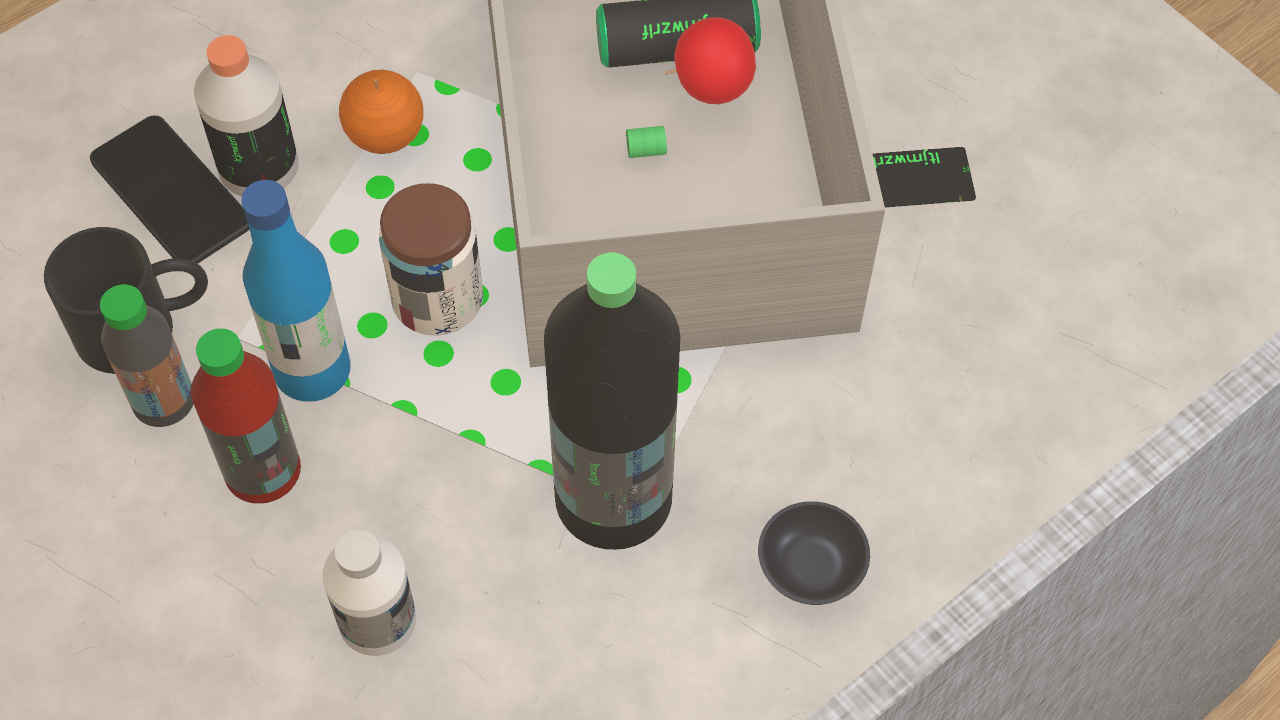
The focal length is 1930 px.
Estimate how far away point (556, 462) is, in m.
1.353
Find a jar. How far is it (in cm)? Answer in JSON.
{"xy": [431, 259], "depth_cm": 141.6}
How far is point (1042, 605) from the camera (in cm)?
95.4
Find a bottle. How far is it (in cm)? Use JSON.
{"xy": [244, 419], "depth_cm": 133.0}
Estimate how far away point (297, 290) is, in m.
1.355
